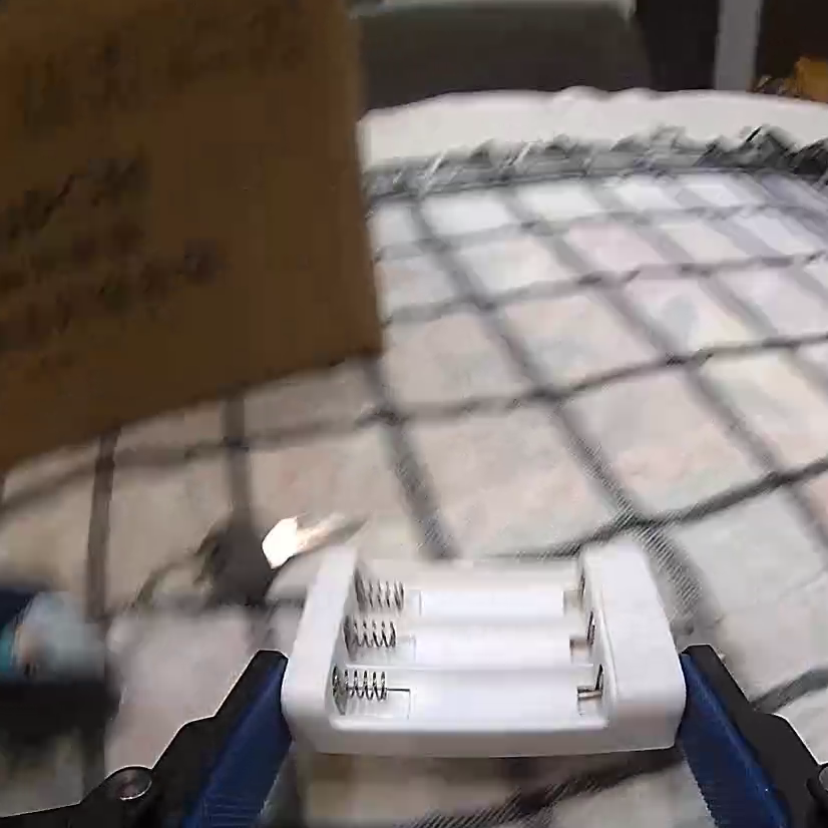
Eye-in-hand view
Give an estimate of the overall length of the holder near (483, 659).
2.9 inches

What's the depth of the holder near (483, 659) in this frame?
4.8 inches

